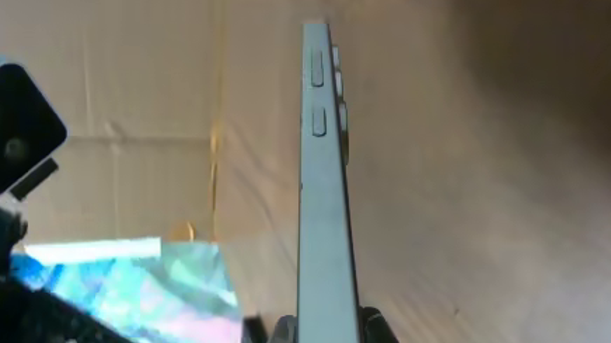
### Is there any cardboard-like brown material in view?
Yes, there is brown material that looks like cardboard on the left side.

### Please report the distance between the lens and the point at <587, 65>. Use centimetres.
14.8

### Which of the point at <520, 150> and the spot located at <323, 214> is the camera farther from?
point at <520, 150>

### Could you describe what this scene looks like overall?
A slim grey device, seen edge-on, stands upright in the middle with dark gripper tips on either side of its lower end. Behind it is a blurry brown surface, with cardboard-like material to the left. A colourful blue, teal and pink patch and some black equipment appear along the left side.

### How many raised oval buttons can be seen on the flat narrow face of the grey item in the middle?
Two buttons.

